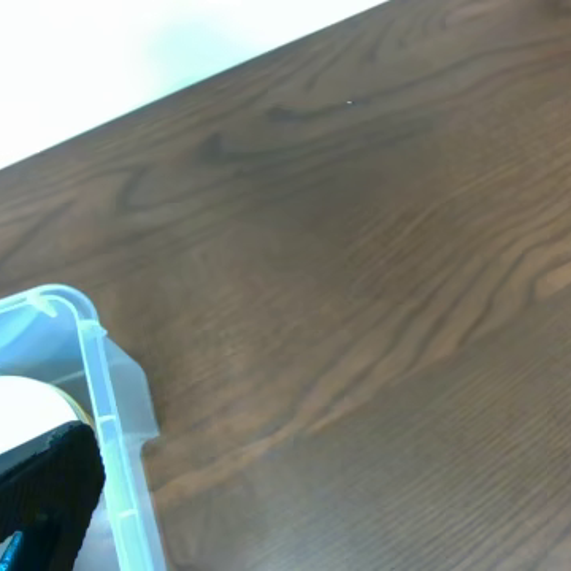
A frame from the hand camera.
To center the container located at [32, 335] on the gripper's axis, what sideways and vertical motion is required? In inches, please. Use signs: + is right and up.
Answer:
[-7.6, -3.6]
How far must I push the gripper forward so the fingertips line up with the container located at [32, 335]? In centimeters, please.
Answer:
20.3
